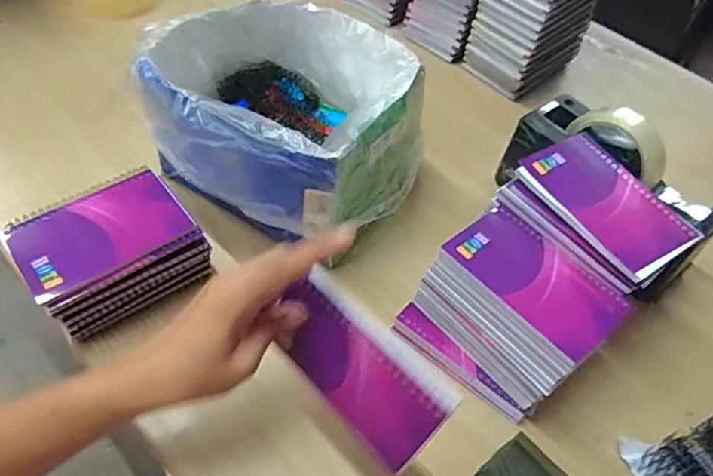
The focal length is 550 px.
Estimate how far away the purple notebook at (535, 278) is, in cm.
42.5
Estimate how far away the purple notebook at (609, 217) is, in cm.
44.1
